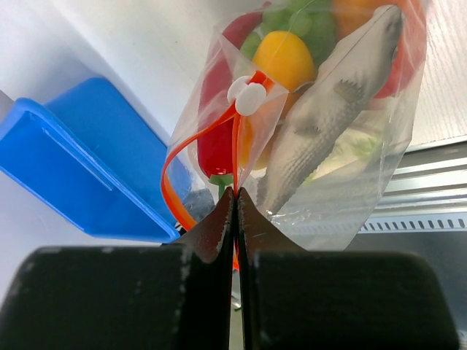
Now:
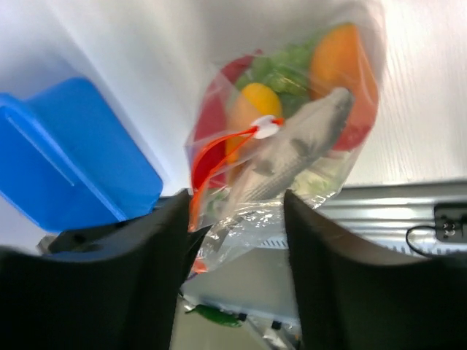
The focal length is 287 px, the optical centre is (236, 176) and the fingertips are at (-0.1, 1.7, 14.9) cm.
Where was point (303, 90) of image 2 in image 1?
[329, 29]
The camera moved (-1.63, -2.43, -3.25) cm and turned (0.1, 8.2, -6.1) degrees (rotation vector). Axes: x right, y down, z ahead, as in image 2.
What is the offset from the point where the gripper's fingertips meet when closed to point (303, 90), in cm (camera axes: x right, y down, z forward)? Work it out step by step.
In image 1: (329, 29)
Lens distortion: small
Corrected for the turn = (329, 29) rotated by (-0.1, -8.2, 6.1) degrees = (300, 43)
Parallax in y = 43 − 90 = -47 px
Pixels from centre = 43 − 176 = -133 px
Depth = (focal length × move down − pixels from centre × move ahead) / parallax = (287 × (-2.43) − (-133) × (-3.25)) / (-47) = (-697.41 − 432.25) / (-47) = -1129.66 / (-47) = 24.0 cm
Right of the camera = (x − centre x) × depth / focal length = (303 − 236) × 24.0 / 287 = 5.6 cm
Down from the camera = (y − centre y) × depth / focal length = (90 − 176) × 24.0 / 287 = -7.2 cm
Offset = (right, down, depth) − fingertips = (5.6, -7.2, 24.0) − (-0.1, 1.7, 14.9) = (5.7, -8.9, 9.1) cm
Is that point where the fingertips would close? no
